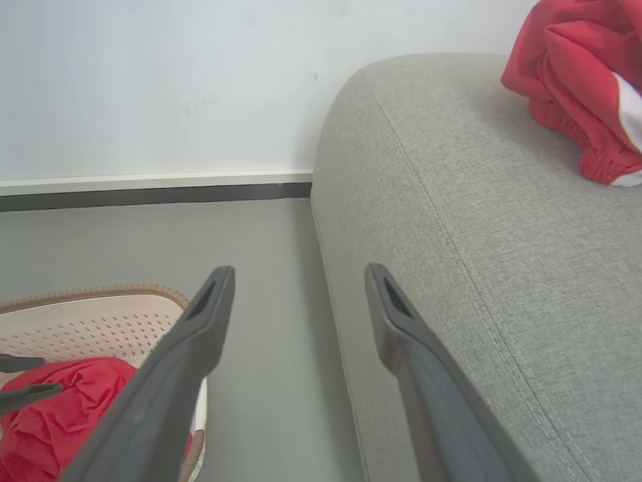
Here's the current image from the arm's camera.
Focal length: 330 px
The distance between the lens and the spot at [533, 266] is 21.1 centimeters.
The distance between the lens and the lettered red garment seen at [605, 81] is 21.5 centimeters.
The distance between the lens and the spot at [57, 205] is 64.6 centimeters.
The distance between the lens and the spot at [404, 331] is 8.6 centimeters.
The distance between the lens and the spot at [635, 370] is 16.5 centimeters.
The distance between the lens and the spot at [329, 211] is 45.5 centimeters.
